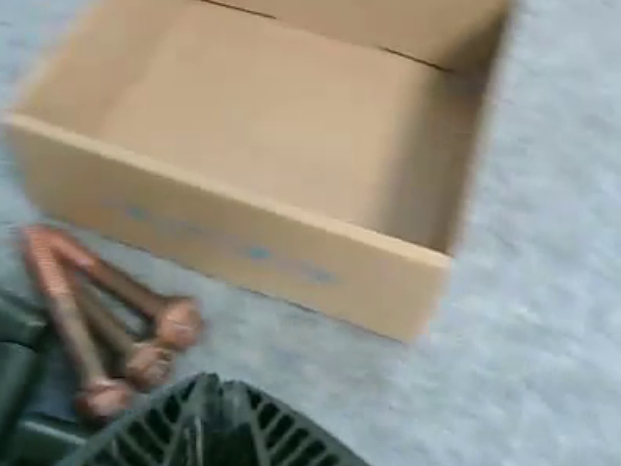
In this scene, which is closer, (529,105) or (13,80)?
(13,80)

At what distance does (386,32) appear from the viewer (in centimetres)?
33.8

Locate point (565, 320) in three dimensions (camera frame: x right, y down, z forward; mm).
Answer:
(95, 33, 271)

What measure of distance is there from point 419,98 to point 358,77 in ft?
0.10

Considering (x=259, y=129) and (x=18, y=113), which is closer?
(x=18, y=113)

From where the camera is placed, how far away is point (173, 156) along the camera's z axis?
0.29 m

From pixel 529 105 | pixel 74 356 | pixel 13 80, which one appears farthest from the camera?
pixel 529 105

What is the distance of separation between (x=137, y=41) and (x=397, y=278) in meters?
0.16

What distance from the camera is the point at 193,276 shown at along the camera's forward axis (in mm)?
266

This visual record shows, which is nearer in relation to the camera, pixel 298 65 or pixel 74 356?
pixel 74 356

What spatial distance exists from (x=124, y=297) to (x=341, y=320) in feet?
0.26

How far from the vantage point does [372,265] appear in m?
0.23

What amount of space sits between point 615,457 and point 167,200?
0.17 meters

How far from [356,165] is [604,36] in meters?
0.16

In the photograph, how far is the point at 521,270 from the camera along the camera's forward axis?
0.28 metres

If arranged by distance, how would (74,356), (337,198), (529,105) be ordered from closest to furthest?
(74,356) < (337,198) < (529,105)

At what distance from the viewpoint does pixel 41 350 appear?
238mm

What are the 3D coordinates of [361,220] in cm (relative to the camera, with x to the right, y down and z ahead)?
(2.0, -0.5, 28.5)

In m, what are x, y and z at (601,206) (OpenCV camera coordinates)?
(0.122, -0.011, 0.306)

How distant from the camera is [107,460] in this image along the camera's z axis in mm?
100

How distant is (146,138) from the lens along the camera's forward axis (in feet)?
0.98

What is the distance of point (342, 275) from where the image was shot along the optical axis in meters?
0.24

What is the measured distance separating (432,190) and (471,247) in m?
0.03
